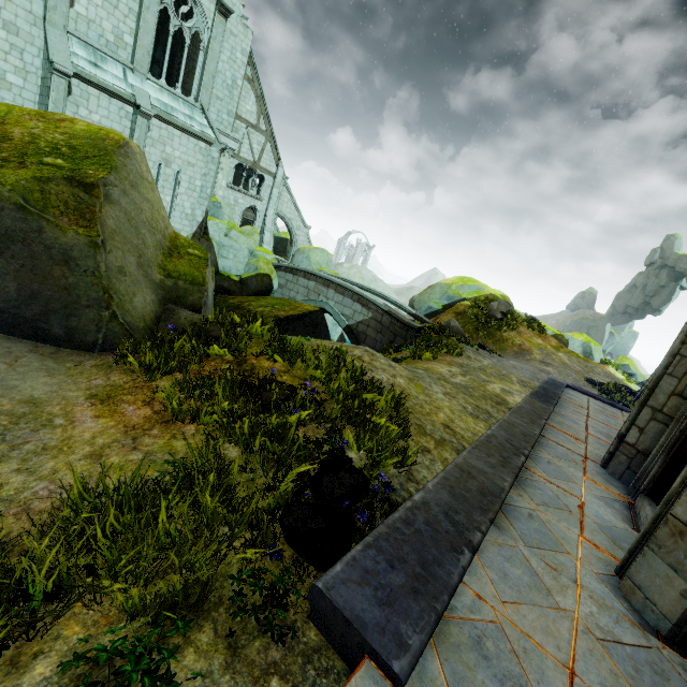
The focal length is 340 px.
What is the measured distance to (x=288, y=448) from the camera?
368 cm

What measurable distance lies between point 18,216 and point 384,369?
6.44m

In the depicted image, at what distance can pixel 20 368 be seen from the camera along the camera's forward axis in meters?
4.19

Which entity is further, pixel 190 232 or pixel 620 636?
pixel 190 232

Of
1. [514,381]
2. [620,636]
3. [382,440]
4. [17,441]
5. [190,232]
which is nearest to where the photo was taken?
[620,636]

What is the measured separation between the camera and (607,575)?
11.8 feet

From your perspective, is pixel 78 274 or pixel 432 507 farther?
pixel 78 274

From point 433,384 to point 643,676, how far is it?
5635 millimetres

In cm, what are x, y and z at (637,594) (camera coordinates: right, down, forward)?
(283, 242, 331)

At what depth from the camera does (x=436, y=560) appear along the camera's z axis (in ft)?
9.24

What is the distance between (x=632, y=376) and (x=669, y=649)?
35.9 metres

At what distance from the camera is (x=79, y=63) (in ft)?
46.2

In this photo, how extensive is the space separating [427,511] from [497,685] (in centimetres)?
133

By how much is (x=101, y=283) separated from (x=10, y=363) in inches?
65.3

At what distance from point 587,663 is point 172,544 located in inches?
123

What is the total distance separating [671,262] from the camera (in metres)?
57.0

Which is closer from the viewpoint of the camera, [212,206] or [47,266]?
[47,266]

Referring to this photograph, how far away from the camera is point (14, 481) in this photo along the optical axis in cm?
275

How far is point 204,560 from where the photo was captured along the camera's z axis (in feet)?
7.60

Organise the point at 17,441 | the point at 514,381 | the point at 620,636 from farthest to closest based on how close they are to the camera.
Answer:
the point at 514,381 > the point at 17,441 > the point at 620,636

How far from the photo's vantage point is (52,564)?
2002 mm

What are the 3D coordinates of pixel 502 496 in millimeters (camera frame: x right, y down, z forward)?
(1912, 1835, 4121)

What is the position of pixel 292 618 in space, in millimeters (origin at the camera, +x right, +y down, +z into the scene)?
(-340, 1838, 2293)
